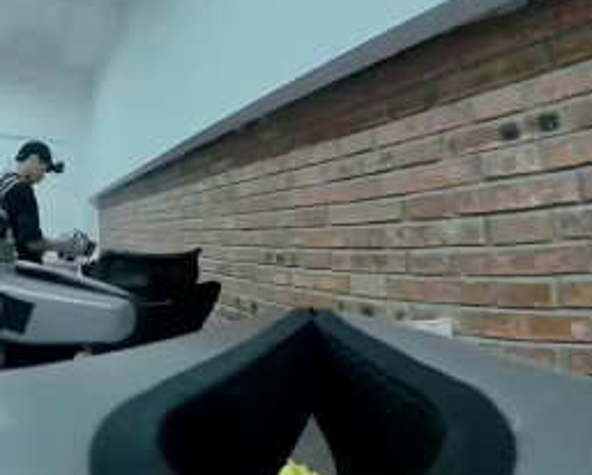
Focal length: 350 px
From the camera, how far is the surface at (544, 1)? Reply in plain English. Estimated at 0.428 metres.
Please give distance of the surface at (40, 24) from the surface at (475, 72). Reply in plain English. My estimate is 3.778 metres.
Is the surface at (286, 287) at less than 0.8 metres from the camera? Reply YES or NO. NO.
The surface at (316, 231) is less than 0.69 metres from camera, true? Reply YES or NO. NO.
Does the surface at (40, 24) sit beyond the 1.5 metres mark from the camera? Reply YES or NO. YES.
